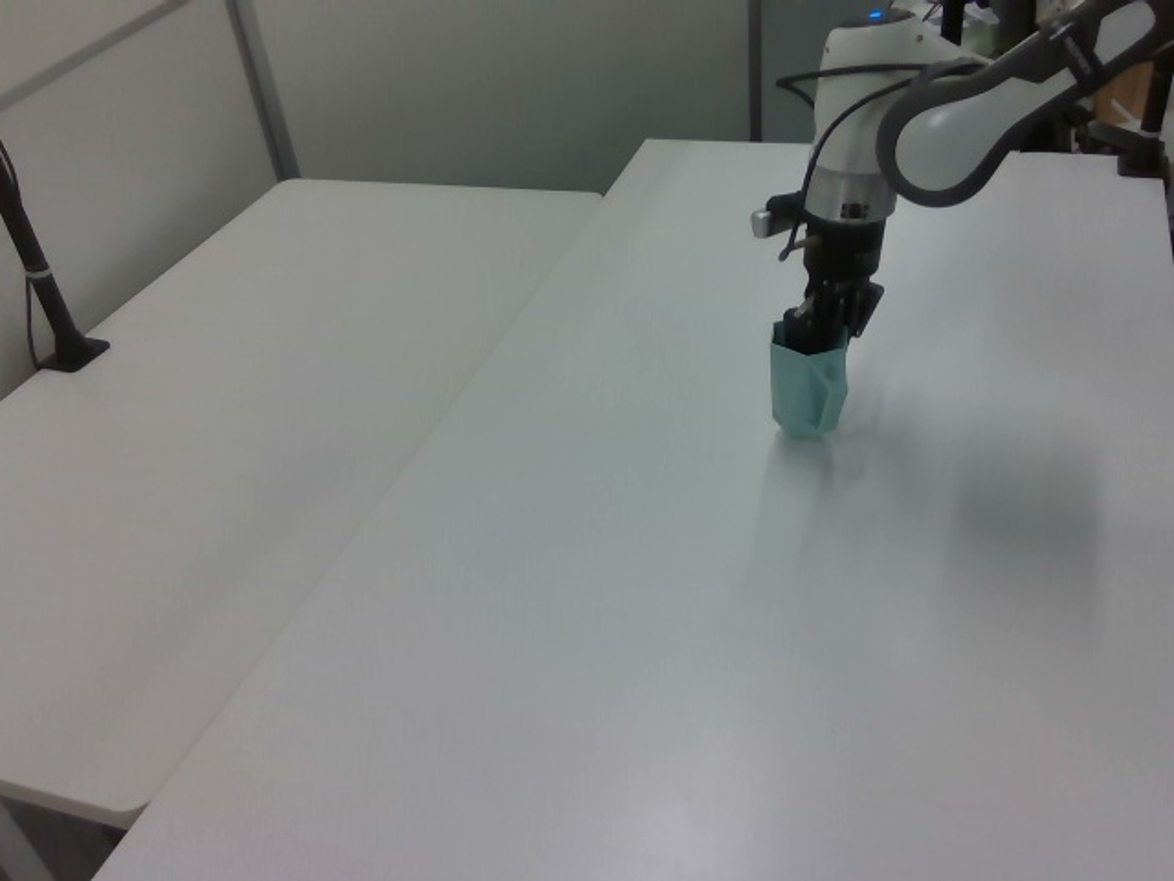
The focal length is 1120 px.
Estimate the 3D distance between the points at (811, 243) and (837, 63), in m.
0.174
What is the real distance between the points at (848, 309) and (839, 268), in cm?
6.9
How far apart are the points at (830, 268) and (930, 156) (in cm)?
19.7
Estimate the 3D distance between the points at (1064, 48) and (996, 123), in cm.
7.0
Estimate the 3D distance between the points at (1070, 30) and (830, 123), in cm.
22.5
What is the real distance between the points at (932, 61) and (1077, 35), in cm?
15.2
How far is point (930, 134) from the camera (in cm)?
90.0
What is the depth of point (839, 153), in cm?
102.7
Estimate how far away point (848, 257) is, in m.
1.077
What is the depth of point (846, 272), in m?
1.085
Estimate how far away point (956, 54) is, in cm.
98.0
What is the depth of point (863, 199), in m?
1.039
